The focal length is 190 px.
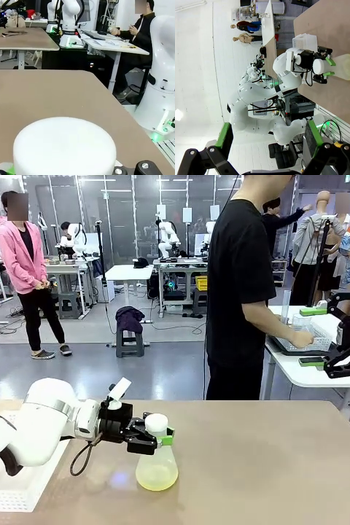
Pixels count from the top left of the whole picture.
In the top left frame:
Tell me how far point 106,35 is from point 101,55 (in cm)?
42.6

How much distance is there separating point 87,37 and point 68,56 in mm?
349

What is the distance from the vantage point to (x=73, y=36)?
5.397 feet

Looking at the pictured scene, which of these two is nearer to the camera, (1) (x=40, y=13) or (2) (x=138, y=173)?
(2) (x=138, y=173)

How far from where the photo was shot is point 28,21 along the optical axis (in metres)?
3.245

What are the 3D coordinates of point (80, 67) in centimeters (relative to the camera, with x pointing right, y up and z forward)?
(-6.7, 19.3, 185.4)

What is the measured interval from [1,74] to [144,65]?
202.8cm

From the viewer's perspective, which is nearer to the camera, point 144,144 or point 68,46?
point 144,144

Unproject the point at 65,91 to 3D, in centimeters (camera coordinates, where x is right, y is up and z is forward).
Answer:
(-6.1, -1.1, 54.2)

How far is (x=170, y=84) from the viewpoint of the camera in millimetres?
590

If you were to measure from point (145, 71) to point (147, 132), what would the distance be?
1949 mm

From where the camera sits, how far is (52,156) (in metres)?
0.084

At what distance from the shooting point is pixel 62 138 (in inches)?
3.72

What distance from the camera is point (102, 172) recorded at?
80 mm

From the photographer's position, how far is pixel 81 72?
2.338 ft

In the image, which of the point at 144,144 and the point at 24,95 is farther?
the point at 24,95

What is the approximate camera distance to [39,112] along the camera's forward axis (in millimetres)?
425
